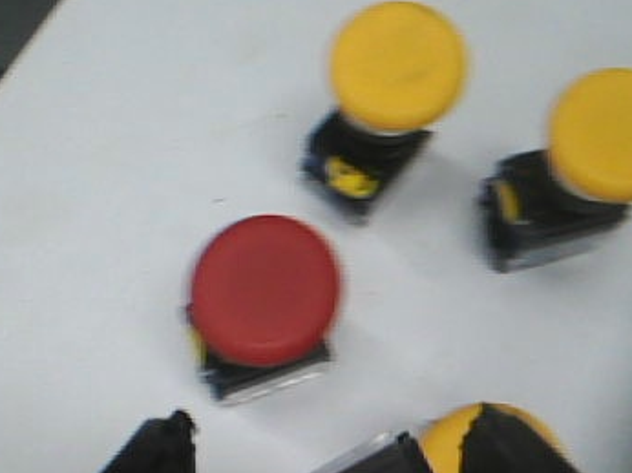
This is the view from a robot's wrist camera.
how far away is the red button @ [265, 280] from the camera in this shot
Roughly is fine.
22 cm
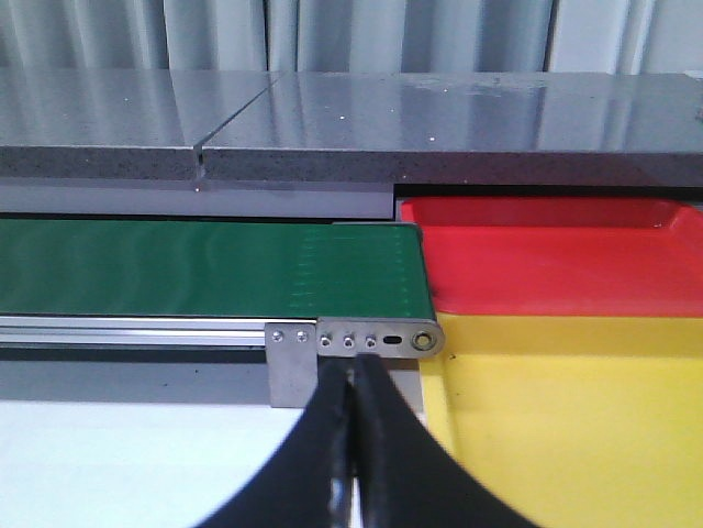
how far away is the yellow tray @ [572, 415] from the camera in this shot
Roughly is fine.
36 cm
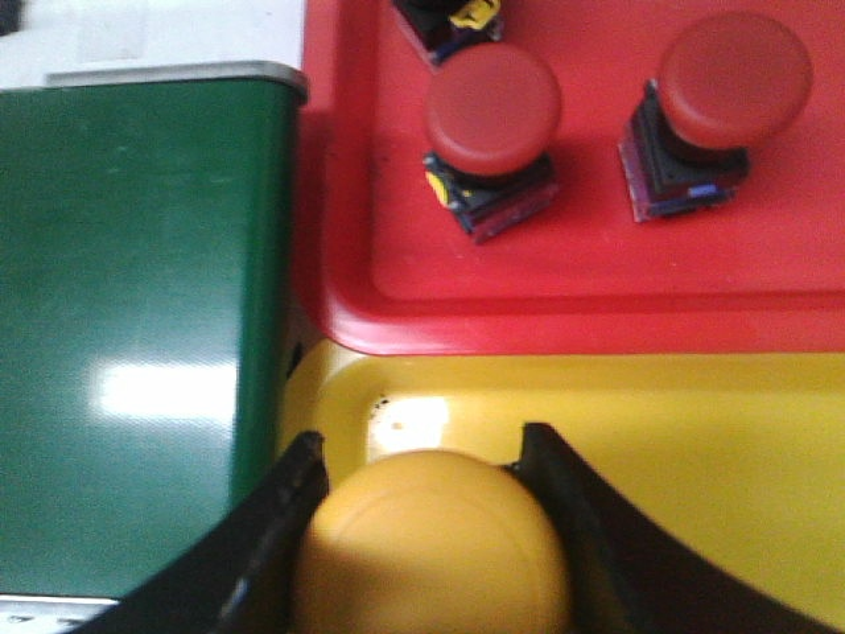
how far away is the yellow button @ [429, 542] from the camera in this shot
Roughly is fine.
9 cm
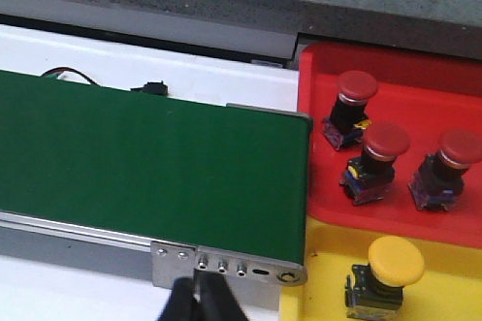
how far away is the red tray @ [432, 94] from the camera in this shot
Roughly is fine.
55 cm
